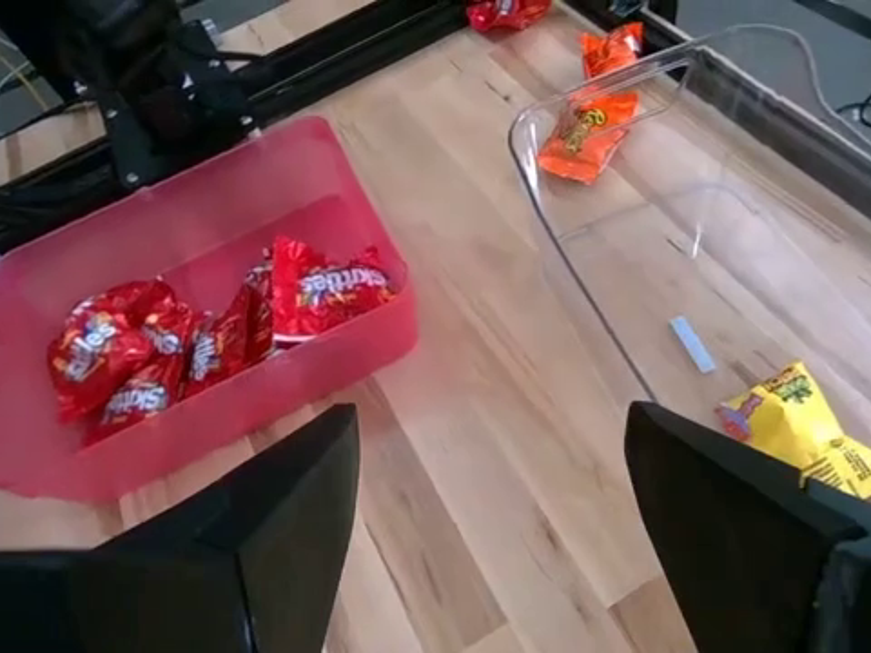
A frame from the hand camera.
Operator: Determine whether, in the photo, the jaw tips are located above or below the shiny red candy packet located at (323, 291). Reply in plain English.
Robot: The jaw tips appear below the shiny red candy packet located at (323, 291) in the photo.
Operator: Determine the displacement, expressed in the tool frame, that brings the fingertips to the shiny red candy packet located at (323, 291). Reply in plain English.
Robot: It's 92 mm to the left, 58 mm down and 272 mm forward.
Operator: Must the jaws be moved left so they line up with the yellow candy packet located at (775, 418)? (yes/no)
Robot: no
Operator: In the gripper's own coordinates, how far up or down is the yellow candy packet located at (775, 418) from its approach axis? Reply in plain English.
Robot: The gripper's vertical error to the yellow candy packet located at (775, 418), expressed in its own frame, is 87 mm down.
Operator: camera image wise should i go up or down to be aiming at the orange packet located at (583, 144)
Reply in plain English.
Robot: Up, in the image.
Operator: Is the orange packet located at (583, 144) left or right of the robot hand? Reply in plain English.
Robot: Going by the photo, right.
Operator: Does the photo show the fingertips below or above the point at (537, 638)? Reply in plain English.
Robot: In the photo, the fingertips are above the point at (537, 638).
